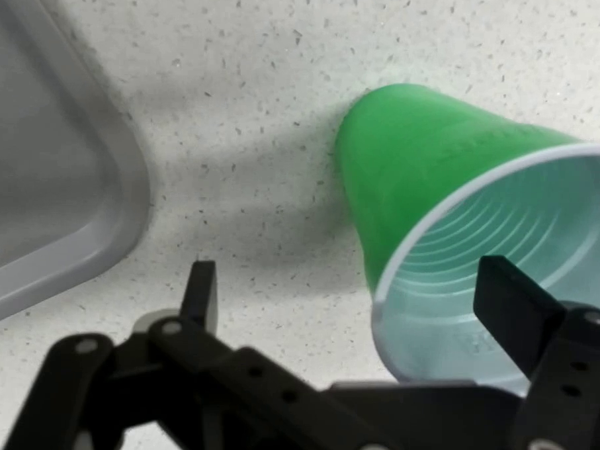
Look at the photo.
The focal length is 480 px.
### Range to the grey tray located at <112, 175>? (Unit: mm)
218 millimetres

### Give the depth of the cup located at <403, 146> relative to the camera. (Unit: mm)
162 millimetres

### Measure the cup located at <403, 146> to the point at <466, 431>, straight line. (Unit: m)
0.098 metres

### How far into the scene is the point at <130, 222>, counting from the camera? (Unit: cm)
22.1 centimetres

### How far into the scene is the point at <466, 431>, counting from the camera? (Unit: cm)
8.6 centimetres

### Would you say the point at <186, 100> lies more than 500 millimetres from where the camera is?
no

